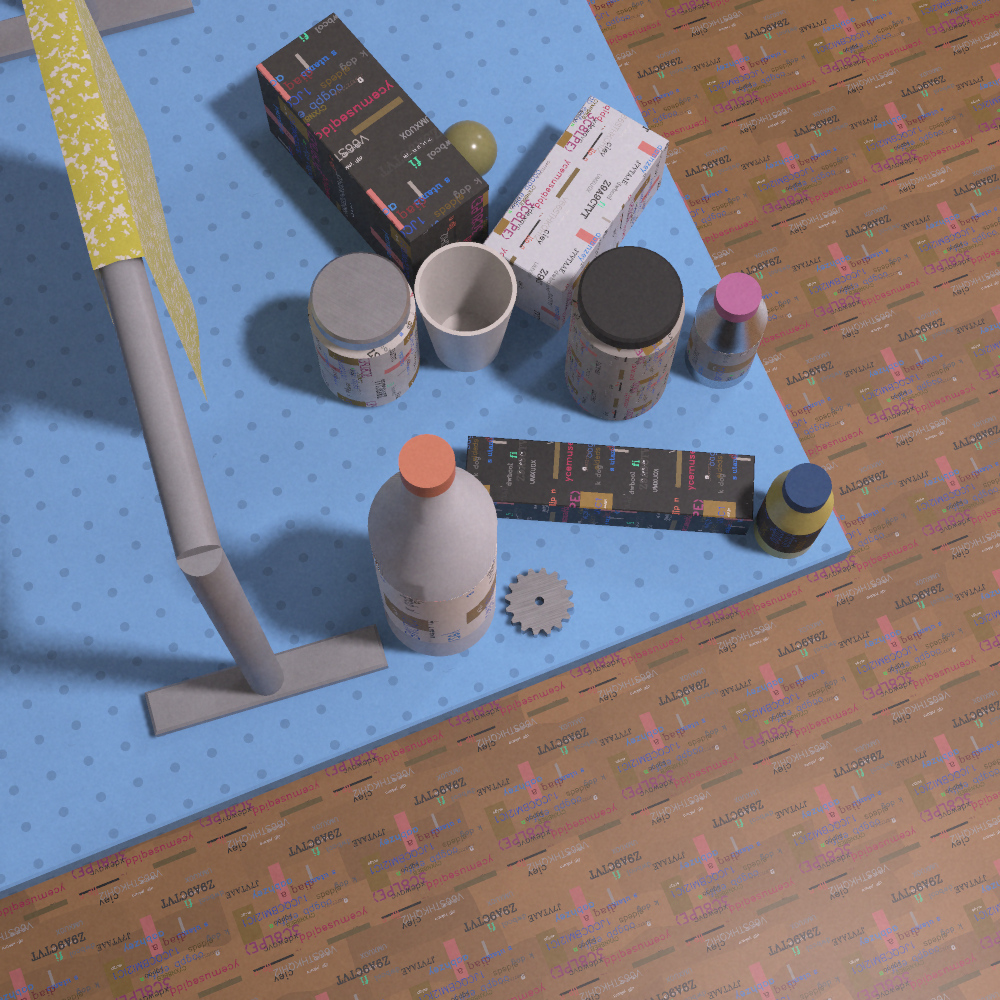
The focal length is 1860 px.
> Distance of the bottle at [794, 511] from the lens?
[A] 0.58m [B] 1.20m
B
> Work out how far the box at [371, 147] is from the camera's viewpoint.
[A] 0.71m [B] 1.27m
B
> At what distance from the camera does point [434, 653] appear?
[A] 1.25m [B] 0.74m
A
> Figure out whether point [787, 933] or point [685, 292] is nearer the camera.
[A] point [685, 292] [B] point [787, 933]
A
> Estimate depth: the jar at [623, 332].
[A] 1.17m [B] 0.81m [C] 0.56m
A
